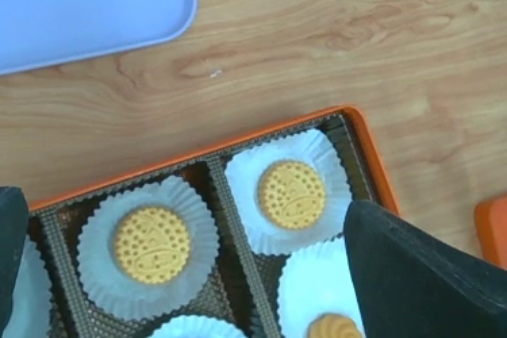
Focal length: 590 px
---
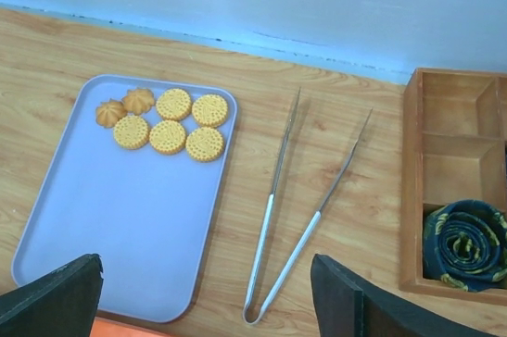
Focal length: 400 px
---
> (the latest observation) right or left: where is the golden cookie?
Left
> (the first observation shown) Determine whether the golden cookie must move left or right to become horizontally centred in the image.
Right
